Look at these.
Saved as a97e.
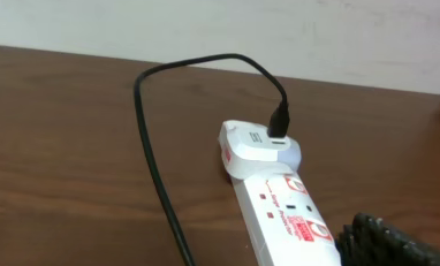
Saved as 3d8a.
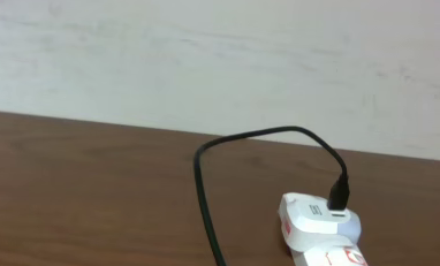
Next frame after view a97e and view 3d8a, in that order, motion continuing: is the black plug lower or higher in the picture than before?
lower

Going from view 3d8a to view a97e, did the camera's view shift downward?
yes

